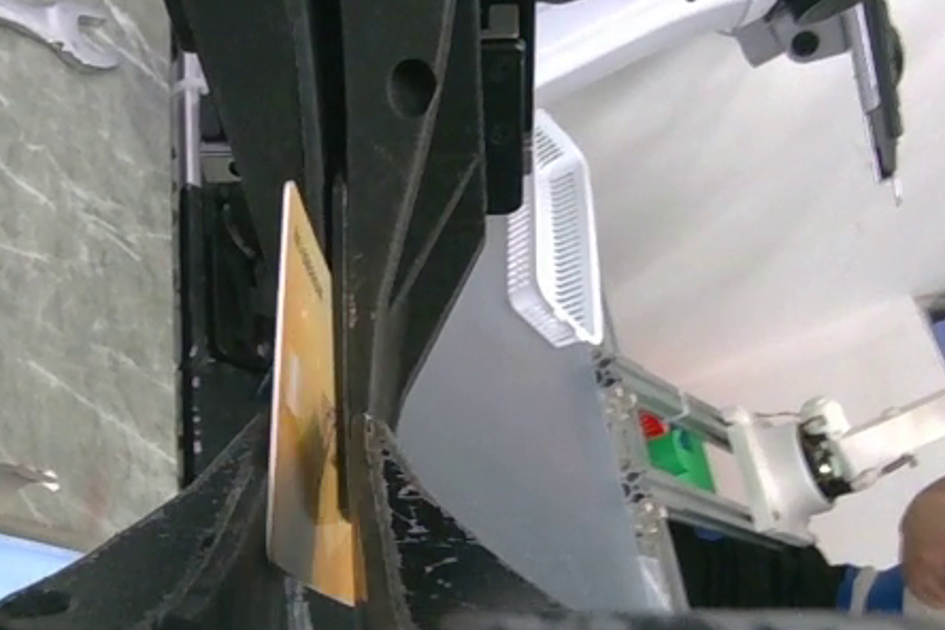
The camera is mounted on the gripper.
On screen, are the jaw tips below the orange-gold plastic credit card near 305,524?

no

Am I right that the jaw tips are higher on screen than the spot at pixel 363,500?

yes

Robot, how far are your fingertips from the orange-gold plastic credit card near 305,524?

1.6 centimetres

